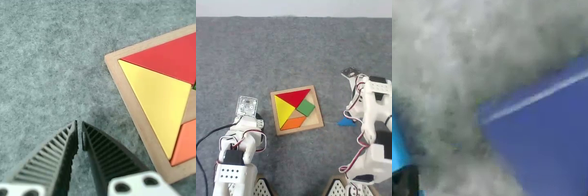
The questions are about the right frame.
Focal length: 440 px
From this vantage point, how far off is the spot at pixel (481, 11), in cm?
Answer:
The depth is 11.0 cm.
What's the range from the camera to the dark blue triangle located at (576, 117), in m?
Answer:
Somewhere near 0.113 m.
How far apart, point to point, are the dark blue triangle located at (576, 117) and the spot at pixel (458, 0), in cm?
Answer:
That's roughly 4.1 cm.
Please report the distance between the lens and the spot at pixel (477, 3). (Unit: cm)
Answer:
It's about 10.9 cm away.
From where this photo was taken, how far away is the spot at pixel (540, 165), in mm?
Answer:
It's about 120 mm away.
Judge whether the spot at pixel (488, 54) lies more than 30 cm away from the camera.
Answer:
No
